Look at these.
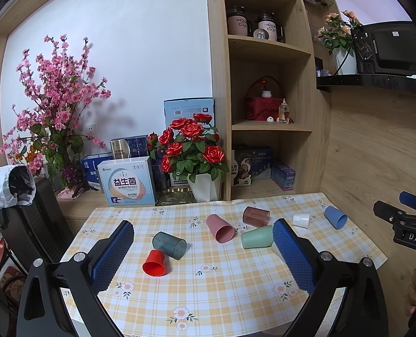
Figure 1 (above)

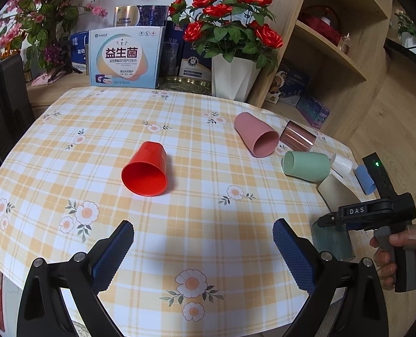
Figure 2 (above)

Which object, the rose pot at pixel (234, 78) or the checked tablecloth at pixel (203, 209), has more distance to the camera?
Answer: The rose pot
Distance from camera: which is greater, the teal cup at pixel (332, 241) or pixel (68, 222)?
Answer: The teal cup at pixel (332, 241)
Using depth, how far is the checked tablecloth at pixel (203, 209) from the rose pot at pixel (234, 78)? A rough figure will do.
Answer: 0.42 metres
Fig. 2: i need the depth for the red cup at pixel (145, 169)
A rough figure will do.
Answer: 0.26 metres
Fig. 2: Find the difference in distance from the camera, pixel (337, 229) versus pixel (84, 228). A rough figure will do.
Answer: 0.11 metres
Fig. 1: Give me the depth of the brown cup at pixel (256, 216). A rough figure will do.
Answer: 0.61 metres
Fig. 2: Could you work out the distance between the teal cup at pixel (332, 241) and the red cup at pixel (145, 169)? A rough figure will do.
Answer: 0.39 metres
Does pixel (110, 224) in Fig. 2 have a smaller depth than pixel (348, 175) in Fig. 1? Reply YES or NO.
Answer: YES
